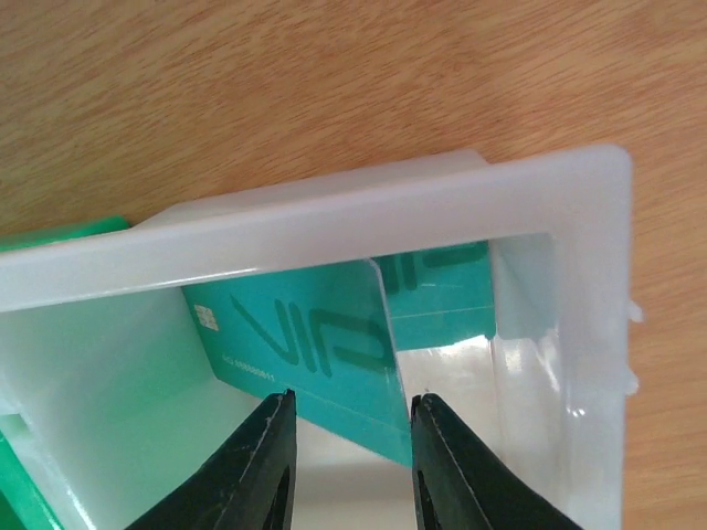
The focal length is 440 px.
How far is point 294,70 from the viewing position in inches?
5.07

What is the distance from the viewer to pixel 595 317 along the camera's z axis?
0.064 metres

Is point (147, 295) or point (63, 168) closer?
point (147, 295)

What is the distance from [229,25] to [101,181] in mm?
70

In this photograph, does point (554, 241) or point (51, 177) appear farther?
point (51, 177)

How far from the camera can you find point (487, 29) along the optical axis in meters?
0.119

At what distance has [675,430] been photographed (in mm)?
163

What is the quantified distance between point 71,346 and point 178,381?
0.039m

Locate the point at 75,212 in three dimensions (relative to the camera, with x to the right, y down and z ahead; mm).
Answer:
(-100, -18, 156)

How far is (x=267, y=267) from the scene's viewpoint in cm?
6.8

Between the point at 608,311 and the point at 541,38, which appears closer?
the point at 608,311

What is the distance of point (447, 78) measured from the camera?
0.409 feet

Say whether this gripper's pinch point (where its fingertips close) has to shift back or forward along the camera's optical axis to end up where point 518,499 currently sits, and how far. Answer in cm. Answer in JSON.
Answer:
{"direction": "back", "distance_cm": 4.1}

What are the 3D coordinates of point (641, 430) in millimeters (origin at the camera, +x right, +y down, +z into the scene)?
(112, 65, 165)

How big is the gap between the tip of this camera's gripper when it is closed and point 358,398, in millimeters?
4

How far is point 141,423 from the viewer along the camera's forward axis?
4.44 inches

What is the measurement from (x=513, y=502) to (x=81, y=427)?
9.0cm

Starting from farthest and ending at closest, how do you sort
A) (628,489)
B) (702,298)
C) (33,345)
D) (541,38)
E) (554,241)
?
1. (628,489)
2. (702,298)
3. (541,38)
4. (33,345)
5. (554,241)

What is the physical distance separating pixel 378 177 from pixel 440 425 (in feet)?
0.249

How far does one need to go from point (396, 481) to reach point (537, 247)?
0.504ft

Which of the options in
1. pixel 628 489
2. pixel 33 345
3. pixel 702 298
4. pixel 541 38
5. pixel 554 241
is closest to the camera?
pixel 554 241

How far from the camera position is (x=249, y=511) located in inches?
2.50

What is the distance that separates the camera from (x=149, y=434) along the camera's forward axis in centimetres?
11.5

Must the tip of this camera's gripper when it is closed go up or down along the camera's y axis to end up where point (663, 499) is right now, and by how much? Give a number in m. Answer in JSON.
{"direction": "down", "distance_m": 0.064}

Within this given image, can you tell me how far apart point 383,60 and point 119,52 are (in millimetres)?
81

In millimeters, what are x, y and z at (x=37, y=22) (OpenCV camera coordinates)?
(-96, -73, 132)

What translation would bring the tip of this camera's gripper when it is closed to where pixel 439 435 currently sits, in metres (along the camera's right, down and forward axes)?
(0.014, -0.005, -0.022)
